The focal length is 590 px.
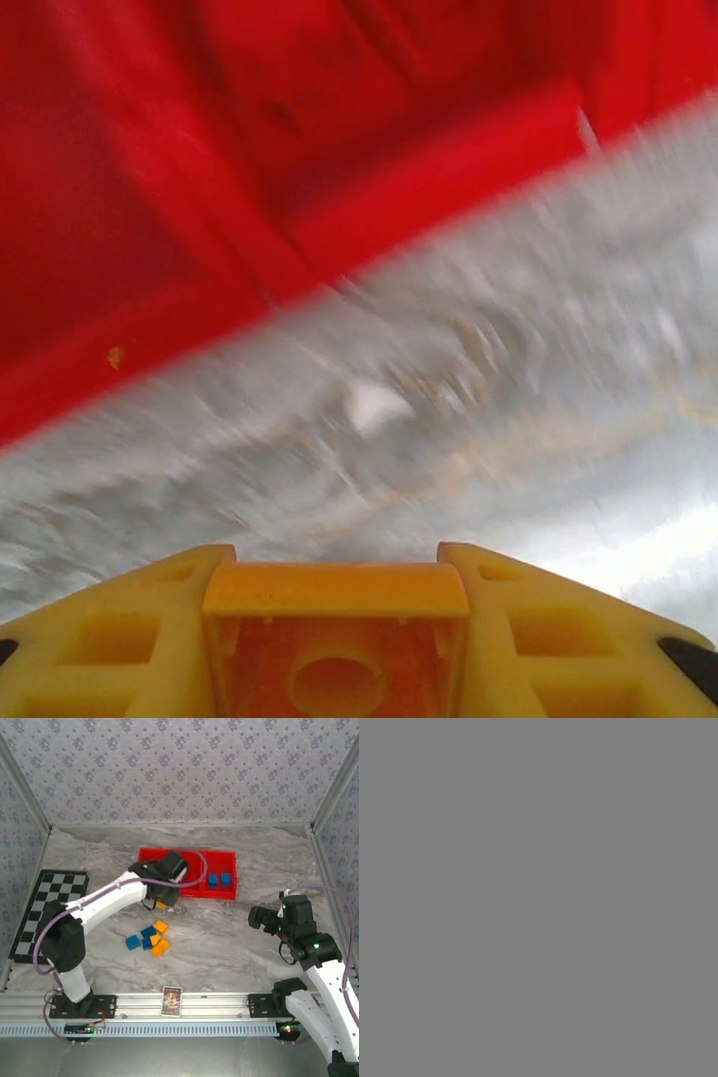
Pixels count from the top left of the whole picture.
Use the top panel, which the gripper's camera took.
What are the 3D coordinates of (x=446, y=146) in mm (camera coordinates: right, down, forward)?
(24, -58, 163)

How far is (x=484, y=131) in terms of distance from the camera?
0.532 ft

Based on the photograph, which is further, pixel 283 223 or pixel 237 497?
pixel 237 497

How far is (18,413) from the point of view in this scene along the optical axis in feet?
0.608

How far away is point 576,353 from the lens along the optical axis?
20.9 centimetres

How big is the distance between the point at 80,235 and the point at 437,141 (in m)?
0.137

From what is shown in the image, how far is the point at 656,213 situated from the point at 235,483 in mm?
178

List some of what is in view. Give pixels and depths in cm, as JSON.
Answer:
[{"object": "red tray", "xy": [139, 352], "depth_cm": 18.2}, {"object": "bench", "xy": [511, 389], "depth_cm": 21.1}]

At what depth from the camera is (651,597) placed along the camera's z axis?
21.2 cm

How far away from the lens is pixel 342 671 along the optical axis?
0.263 feet

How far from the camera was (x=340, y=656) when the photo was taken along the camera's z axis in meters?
0.077

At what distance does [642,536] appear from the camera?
0.691 ft

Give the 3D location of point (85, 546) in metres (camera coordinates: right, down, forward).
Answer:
(-0.108, 0.074, 0.225)

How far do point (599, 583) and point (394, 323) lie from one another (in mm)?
118

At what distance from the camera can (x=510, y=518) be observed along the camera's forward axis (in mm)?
214

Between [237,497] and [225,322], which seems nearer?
[225,322]

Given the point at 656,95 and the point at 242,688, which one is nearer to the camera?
the point at 242,688

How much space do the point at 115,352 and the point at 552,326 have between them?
0.147m
